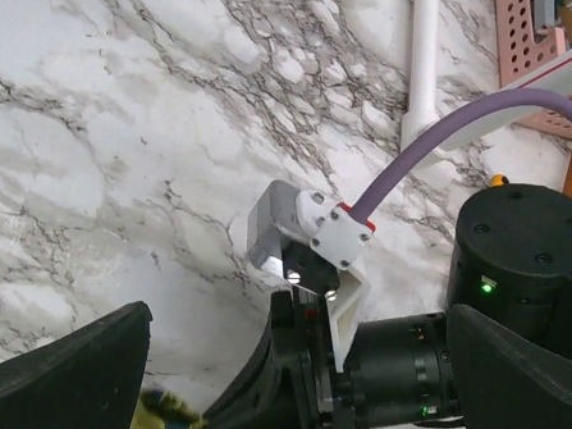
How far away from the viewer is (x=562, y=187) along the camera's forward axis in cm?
54.3

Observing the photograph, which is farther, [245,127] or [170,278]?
[245,127]

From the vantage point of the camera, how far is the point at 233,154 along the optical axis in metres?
0.390

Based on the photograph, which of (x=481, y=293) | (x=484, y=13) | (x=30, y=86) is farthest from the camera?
(x=484, y=13)

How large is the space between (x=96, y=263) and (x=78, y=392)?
24.1 cm

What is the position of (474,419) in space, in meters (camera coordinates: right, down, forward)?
(0.047, 0.051, 0.119)

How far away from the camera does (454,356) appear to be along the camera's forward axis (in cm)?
13.7

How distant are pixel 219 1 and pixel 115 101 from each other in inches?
4.82

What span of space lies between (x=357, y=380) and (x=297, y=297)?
5.0cm

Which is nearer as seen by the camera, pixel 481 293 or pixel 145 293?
pixel 481 293

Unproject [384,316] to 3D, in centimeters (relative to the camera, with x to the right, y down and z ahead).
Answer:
(8.3, 8.7, 41.5)

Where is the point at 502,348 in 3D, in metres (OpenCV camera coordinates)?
(0.046, 0.029, 0.102)

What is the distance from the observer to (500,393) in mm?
102

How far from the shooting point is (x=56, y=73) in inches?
13.82

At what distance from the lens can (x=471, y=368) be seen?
0.122 metres

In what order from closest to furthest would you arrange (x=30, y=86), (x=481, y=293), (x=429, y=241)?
(x=481, y=293) < (x=30, y=86) < (x=429, y=241)

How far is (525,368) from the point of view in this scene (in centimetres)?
9.1

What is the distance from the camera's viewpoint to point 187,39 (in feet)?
1.296

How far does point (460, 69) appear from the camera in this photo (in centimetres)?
51.1

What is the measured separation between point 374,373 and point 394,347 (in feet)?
0.055

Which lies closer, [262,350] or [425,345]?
[425,345]

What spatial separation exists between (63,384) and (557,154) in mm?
579

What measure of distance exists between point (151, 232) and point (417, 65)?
0.915 ft
